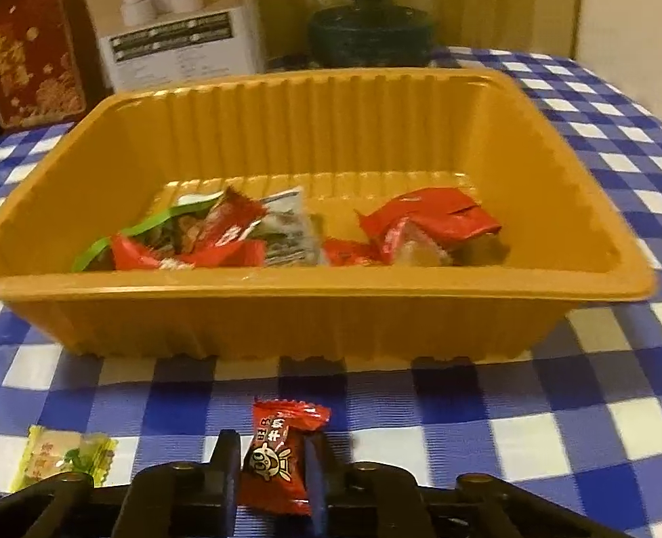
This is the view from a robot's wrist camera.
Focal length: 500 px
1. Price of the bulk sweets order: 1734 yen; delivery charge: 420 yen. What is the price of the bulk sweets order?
1734 yen
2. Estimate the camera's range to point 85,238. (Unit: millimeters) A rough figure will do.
253 millimeters
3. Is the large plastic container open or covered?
Open at the top
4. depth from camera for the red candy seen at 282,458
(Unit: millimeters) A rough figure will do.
128 millimeters
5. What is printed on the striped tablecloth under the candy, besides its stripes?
The tablecloth isn't striped; it has a checked pattern, with nothing else clearly printed on it.
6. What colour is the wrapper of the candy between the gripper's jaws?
Red
